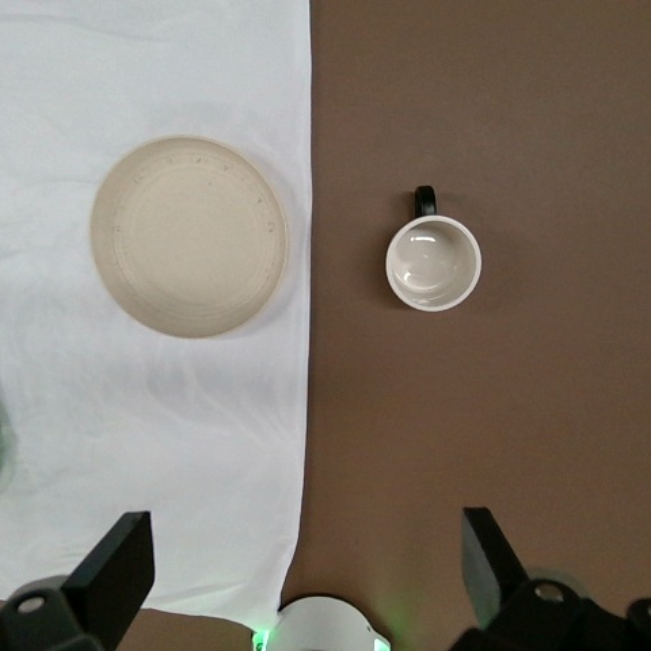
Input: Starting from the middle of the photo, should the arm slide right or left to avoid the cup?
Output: left
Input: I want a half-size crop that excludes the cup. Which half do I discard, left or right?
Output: right
